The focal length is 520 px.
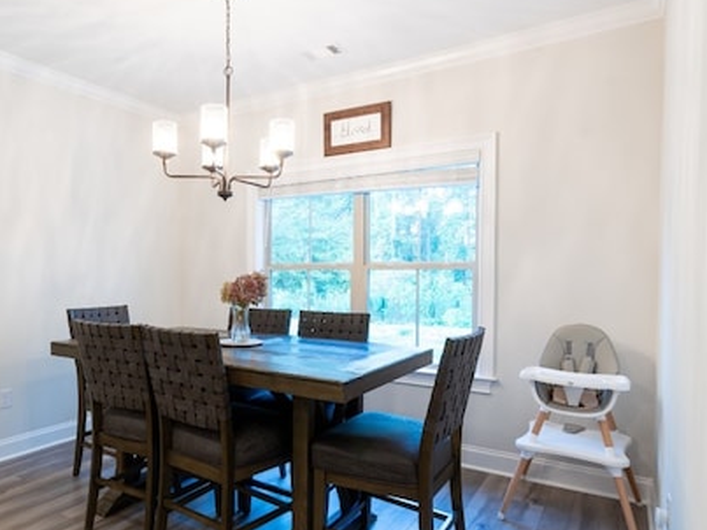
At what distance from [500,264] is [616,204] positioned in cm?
68

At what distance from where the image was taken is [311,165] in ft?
13.1

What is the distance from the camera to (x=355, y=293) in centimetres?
393

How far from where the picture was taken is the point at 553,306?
3.23 meters

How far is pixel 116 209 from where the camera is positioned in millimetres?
4014

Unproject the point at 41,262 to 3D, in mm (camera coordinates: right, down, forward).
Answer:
(-2232, -22, 3415)

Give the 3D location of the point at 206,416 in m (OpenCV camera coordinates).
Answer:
(-0.59, 0.61, 1.97)

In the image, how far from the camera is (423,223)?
374 cm

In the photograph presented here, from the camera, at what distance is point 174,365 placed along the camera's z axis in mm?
1995

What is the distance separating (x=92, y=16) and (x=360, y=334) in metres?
2.37

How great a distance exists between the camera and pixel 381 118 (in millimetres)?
3768

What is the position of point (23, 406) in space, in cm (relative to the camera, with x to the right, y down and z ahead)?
(-230, 98, 326)

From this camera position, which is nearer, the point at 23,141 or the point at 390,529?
the point at 390,529

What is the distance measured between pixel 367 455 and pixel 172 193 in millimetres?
3410

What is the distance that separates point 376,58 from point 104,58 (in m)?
1.83

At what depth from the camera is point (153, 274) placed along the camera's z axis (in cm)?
434

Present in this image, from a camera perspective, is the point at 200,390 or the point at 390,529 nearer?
the point at 200,390

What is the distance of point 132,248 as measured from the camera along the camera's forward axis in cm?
414

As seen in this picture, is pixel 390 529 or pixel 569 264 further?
pixel 569 264

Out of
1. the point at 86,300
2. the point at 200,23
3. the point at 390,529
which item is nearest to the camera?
the point at 390,529

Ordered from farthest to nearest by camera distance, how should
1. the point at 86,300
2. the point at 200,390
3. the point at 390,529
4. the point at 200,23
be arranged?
the point at 86,300 → the point at 200,23 → the point at 390,529 → the point at 200,390

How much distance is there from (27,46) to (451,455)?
11.2ft

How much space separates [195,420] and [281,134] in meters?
1.39
